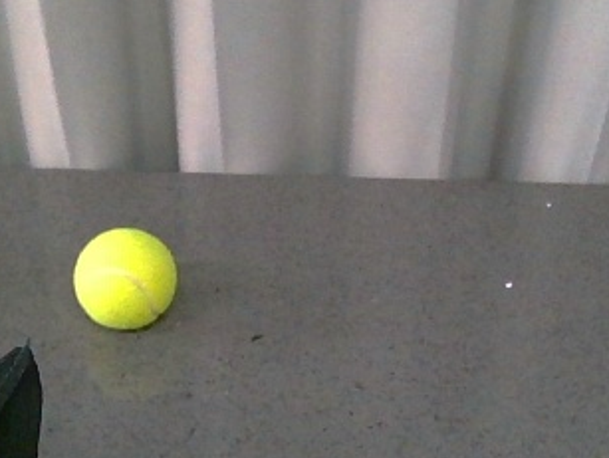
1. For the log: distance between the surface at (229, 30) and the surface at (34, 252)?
24.2 centimetres.
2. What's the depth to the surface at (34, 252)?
60.8 centimetres.
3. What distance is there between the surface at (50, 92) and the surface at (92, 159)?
7.8 centimetres.
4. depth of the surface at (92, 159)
73.9 centimetres.
